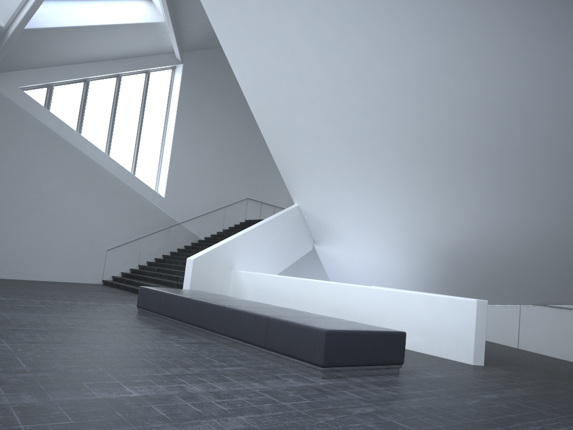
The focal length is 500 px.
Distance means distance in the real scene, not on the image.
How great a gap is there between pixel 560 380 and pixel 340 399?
478cm

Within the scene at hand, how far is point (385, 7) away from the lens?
28.7 feet

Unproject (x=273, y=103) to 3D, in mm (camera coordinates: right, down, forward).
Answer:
(-379, -3217, 14302)

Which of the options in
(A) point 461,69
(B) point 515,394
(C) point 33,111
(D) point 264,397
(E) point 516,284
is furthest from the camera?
(C) point 33,111

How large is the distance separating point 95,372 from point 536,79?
7.23 meters

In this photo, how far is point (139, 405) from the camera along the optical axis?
13.0ft

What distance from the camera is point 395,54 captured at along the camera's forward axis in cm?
934

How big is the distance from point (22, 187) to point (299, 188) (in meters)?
9.09

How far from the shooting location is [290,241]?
58.9 ft

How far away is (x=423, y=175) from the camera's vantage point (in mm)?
11362

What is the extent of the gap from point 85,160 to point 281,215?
7.34 metres

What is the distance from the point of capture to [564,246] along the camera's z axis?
31.4 feet

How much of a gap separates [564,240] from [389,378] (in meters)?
5.34

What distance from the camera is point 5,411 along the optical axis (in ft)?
11.4

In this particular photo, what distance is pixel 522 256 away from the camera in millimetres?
10738

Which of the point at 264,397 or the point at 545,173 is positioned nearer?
the point at 264,397

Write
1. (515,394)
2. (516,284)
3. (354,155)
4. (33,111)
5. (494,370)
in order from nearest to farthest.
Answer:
(515,394)
(494,370)
(516,284)
(354,155)
(33,111)

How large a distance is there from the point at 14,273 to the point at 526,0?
15847 mm

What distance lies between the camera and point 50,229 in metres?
16.8

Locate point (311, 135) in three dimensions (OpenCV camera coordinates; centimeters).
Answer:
(70, -223, 1397)

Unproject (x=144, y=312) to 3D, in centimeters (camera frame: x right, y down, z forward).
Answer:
(-285, 196, 999)

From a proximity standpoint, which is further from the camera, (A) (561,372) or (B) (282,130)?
(B) (282,130)

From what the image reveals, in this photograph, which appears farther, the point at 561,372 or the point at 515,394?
the point at 561,372
